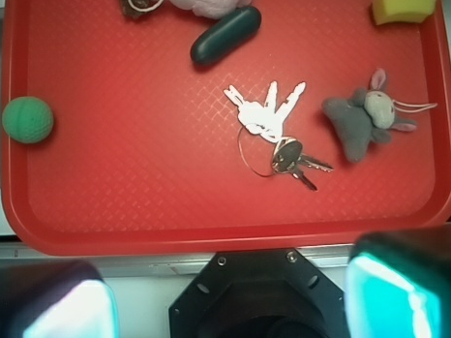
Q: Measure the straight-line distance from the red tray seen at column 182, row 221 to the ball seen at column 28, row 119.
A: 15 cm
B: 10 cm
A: A: 15 cm
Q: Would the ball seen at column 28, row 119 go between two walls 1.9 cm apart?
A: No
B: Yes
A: A: No
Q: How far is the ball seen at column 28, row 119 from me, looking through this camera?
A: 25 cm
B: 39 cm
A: A: 25 cm
